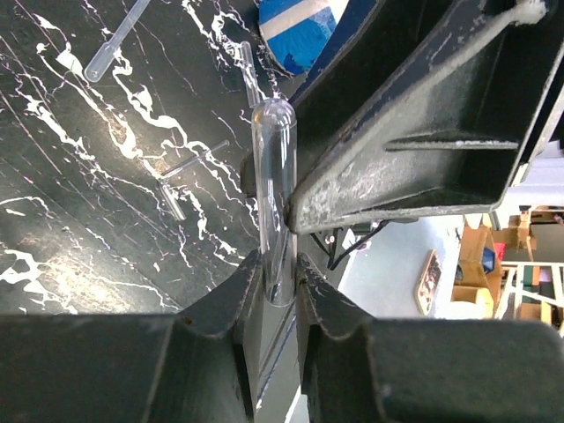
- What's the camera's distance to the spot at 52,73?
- 25.8 cm
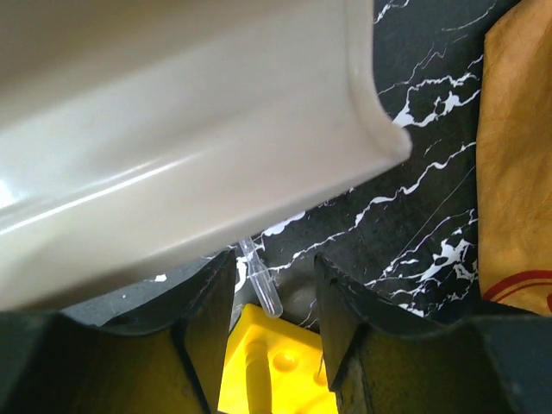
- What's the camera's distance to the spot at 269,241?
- 20.6 cm
